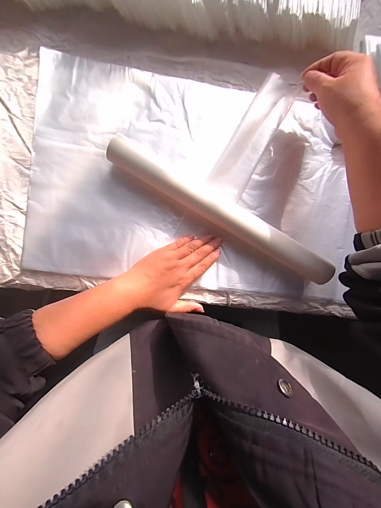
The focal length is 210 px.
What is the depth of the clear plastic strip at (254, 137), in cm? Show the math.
Edge pixels: (285, 76), (221, 192)
True size ≈ 19.5 cm
Size in the image = √((285 − 221)² + (192 − 76)²) = 132 px
Distance = focal length × true size ÷ size in the image = 210 × 19.5 ÷ 132 = 31.0 cm
